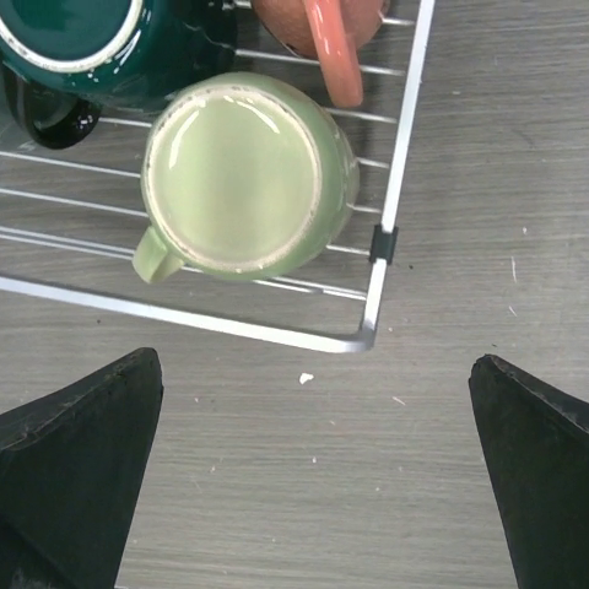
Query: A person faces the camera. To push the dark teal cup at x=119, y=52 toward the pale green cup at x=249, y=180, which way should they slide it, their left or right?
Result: left
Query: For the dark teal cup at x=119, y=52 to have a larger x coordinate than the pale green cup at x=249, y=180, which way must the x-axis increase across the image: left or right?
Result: left
